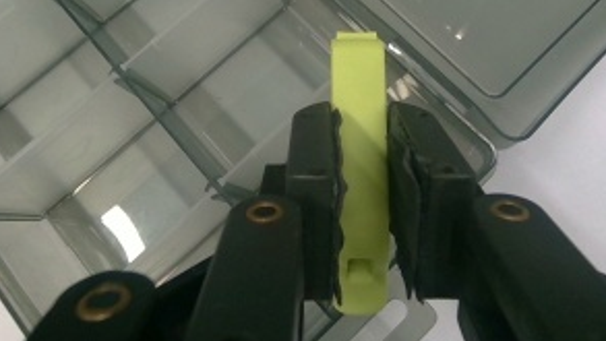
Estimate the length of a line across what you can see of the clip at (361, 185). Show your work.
Physical span ≈ 5.5 cm
Edge pixels: (359, 33), (364, 312)
Span in pixels = √((364 - 359)² + (312 - 33)²) = 279 px
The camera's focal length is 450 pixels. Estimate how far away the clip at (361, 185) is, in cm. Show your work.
Depth = focal length × physical span / span in pixels = 450 × 5.5 / 279 = 8.9 cm
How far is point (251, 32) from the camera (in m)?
0.18
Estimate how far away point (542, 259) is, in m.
0.06
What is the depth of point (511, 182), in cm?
16.4
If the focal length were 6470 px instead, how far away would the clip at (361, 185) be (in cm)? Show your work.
Depth = focal length × physical span / span in pixels = 6470 × 5.5 / 279 = 127.5 cm
